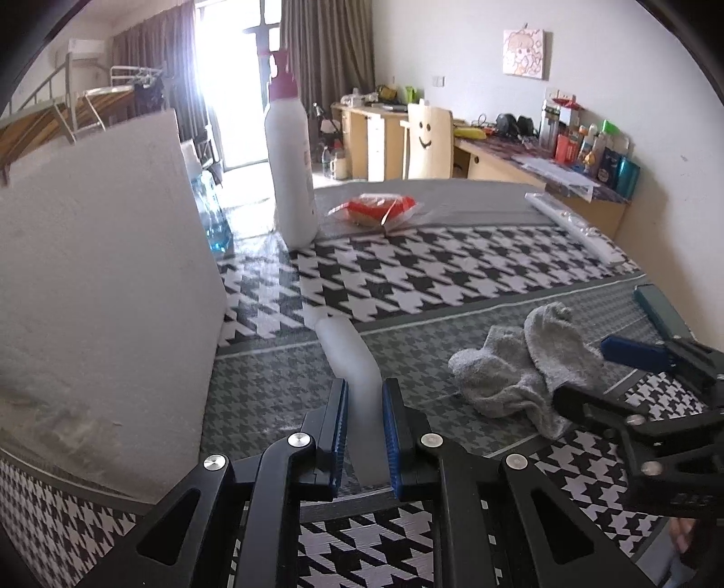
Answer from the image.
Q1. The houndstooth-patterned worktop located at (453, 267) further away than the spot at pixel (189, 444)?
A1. yes

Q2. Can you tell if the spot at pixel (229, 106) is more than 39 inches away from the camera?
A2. yes

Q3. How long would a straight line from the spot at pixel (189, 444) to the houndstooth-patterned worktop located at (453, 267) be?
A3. about 24.7 centimeters

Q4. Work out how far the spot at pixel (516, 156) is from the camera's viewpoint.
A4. about 66.2 centimeters

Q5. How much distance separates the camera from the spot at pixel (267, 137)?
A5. about 19.2 centimeters

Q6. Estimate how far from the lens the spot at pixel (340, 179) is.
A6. about 249.2 centimeters

